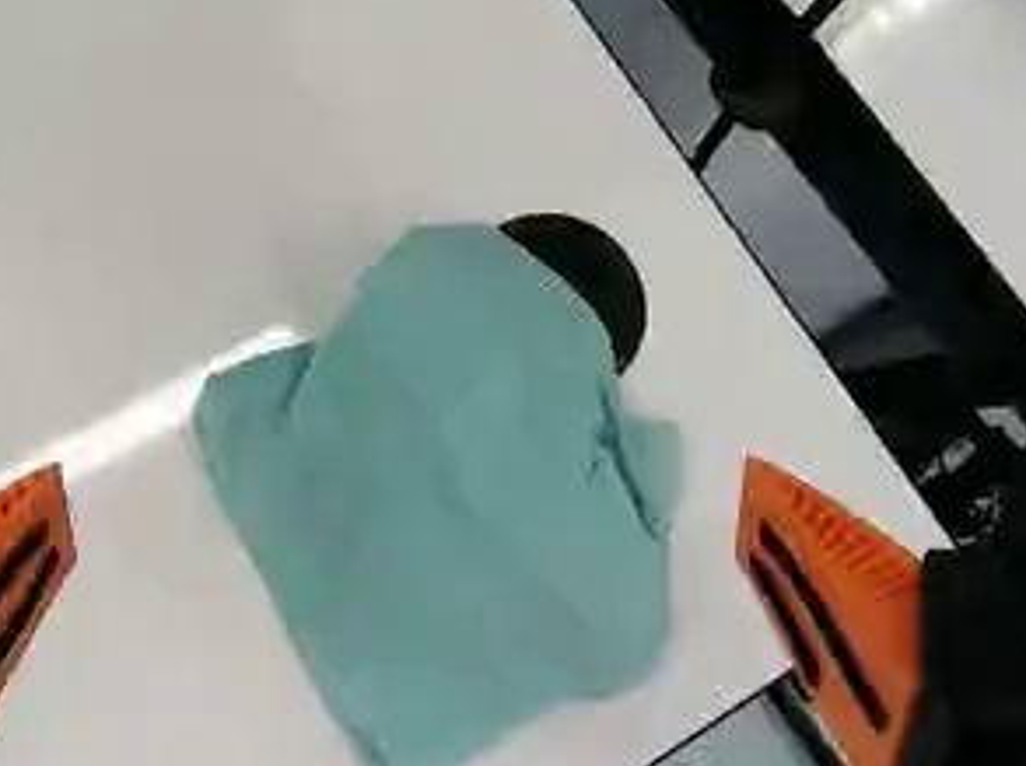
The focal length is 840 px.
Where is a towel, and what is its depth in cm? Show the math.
Pixel: (446, 494)
Edge pixels: (358, 286), (565, 699)
Span in pixels = √((565 - 358)² + (699 - 286)²) = 462 px
True span ≈ 19.2 cm
Distance from the camera = focal length · true span / span in pixels = 840 · 19.2 / 462 = 34.9 cm
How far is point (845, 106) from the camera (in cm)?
41.6
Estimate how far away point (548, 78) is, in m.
0.416
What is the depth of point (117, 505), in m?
0.373
